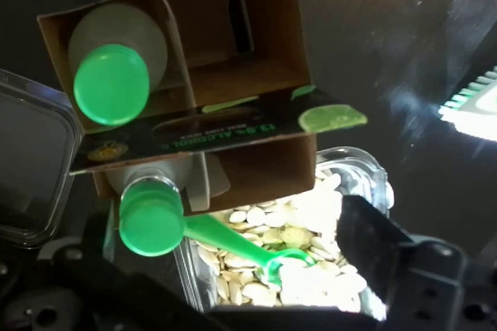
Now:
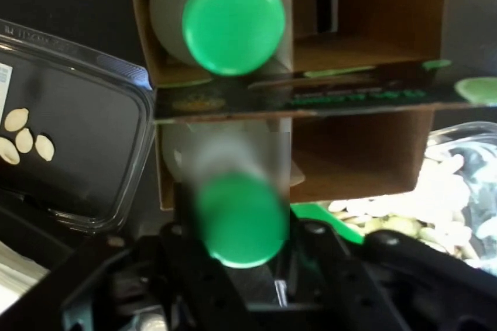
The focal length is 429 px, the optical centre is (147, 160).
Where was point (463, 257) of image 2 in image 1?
[346, 262]
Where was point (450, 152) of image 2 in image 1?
[330, 170]
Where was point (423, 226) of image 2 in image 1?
[314, 235]
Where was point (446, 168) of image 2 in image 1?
[327, 185]
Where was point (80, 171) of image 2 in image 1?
[13, 186]
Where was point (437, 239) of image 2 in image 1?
[325, 246]
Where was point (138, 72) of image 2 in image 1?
[64, 98]
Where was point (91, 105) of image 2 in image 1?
[22, 126]
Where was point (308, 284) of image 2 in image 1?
on the gripper
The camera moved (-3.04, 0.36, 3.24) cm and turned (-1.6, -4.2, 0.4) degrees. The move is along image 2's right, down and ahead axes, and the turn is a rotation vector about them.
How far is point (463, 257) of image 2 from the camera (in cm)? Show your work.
Match in image 1: (346, 262)
Lens distortion: small
Without the rotation = (346, 262) rotated by (1.6, 4.2, -0.4) degrees = (385, 251)
Shift in x = 385 - 463 = -78 px
Pixels from centre = 385 - 147 = 238 px
Depth = (focal length × move right - pixels from centre × move ahead) / shift = (429 × (-3.04) - 238 × 3.24) / (-78) = (-1304.16 - 771.12) / (-78) = -2075.28 / (-78) = 26.6 cm
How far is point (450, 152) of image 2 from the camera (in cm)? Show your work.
Match in image 1: (330, 170)
Lens distortion: small
Without the rotation = (330, 170) rotated by (1.6, 4.2, -0.4) degrees = (368, 157)
Shift in x = 368 - 450 = -82 px
Pixels from centre = 368 - 147 = 221 px
Depth = (focal length × move right - pixels from centre × move ahead) / shift = (429 × (-3.04) - 221 × 3.24) / (-82) = (-1304.16 - 716.04) / (-82) = -2020.2 / (-82) = 24.6 cm
